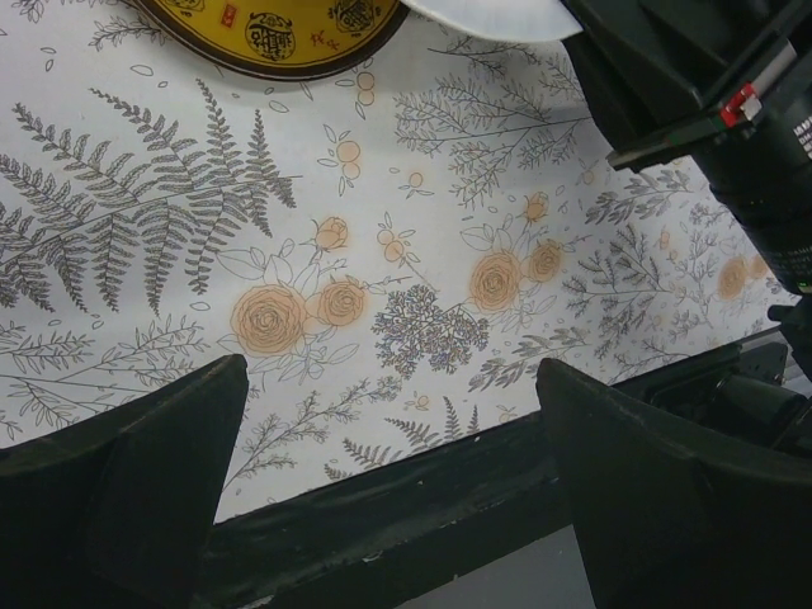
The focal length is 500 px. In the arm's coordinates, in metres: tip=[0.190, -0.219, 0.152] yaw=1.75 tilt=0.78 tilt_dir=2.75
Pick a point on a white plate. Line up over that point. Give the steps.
White plate: pixel (491, 19)
Where the gripper would land: (276, 288)
Gap right in the image ≈ 0.074 m
Gap up in the image ≈ 0.119 m
Image right, in the arm's axes = (cos(yaw), sin(yaw)) = (cos(1.75), sin(1.75)) = (-0.178, 0.984)
Image up, in the arm's axes = (-sin(yaw), cos(yaw)) = (-0.984, -0.178)
Move = gap right × image right + gap up × image up = 0.074 × (-0.178, 0.984) + 0.119 × (-0.984, -0.178) = (-0.130, 0.052) m
New position = tip + move = (0.190, -0.219) + (-0.130, 0.052) = (0.060, -0.167) m
Distance to move = √((-0.130)² + 0.052²) = 0.140 m
Lined up before the move (within 0.02 m)? 0.140 ≥ 0.02, so no
